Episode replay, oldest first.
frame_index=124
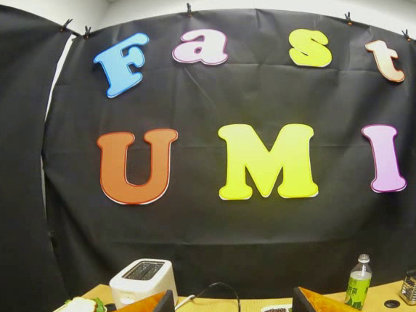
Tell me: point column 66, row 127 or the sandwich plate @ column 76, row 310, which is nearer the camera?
Should be the sandwich plate @ column 76, row 310.
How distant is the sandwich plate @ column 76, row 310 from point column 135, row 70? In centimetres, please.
95.7cm
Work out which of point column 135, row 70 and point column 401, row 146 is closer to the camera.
It looks like point column 401, row 146 is nearer.
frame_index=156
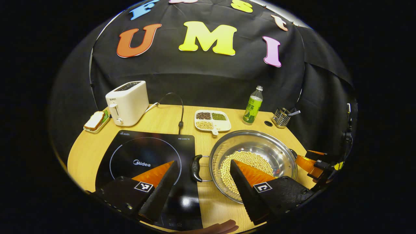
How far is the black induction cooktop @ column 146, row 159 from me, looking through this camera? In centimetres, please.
Roughly 19.7cm.
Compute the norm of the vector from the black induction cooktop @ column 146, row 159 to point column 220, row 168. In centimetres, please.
Approximately 18.3cm.
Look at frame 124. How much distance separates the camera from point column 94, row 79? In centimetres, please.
Somewhere near 88.1cm.
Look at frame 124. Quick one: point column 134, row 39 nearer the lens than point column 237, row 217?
no
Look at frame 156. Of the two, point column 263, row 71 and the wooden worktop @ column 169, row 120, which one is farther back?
I'd go with point column 263, row 71.
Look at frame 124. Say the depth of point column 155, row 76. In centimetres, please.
The camera is 85.8cm from point column 155, row 76.
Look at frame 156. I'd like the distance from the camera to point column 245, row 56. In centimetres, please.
I'd estimate 51.0cm.
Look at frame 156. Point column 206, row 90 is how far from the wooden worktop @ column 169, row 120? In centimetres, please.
Looks like 34.6cm.
